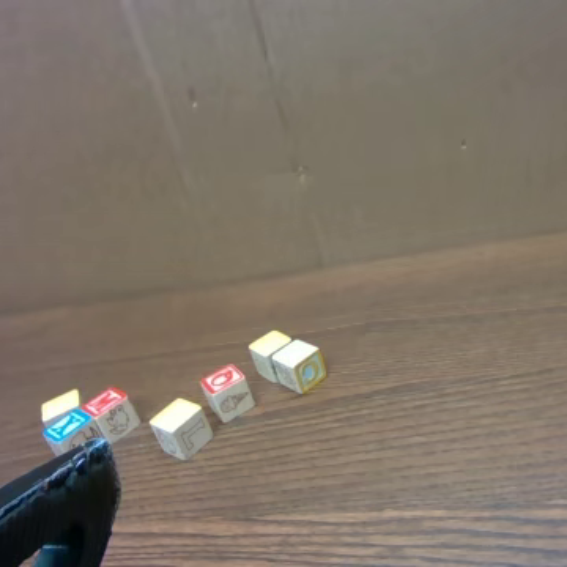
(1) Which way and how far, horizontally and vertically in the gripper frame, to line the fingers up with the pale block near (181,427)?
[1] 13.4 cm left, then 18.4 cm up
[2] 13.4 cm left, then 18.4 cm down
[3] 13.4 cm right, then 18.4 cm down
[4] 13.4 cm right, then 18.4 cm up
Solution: 2
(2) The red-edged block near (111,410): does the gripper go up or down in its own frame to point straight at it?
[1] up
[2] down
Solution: 2
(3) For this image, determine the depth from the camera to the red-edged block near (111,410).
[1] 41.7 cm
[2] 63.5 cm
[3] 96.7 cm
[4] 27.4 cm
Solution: 1
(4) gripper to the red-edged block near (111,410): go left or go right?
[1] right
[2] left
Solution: 2
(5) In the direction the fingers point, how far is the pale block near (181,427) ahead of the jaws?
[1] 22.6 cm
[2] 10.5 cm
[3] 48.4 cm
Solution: 1
